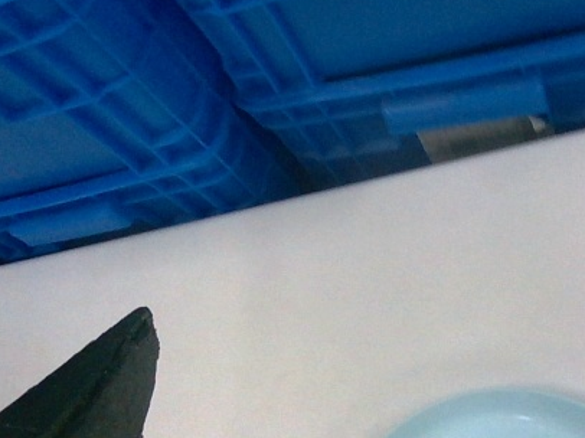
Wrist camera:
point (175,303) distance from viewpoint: 423 mm
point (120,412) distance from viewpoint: 89 mm
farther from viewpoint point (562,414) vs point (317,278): point (317,278)
